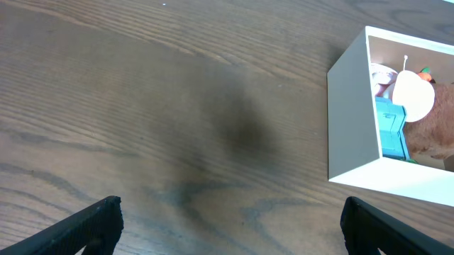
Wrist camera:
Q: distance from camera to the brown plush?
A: 0.294 m
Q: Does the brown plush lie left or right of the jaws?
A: right
